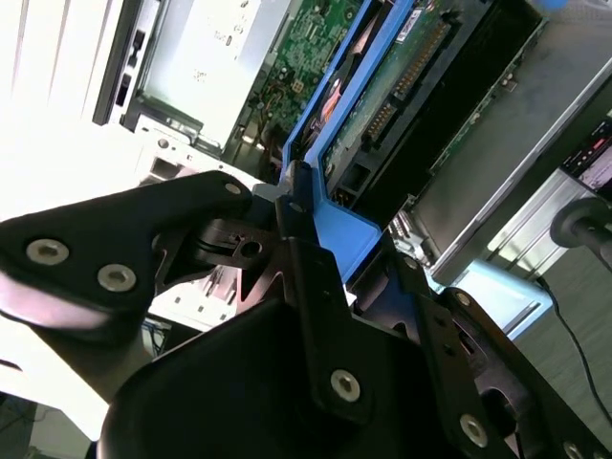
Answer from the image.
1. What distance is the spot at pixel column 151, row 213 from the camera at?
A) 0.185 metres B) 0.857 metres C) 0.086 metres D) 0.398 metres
C) 0.086 metres
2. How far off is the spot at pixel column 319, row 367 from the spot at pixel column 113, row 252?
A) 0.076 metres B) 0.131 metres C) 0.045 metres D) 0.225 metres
C) 0.045 metres
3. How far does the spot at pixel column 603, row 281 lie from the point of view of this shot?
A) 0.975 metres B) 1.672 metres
B) 1.672 metres
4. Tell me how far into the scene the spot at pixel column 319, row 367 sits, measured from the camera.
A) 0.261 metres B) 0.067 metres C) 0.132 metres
B) 0.067 metres
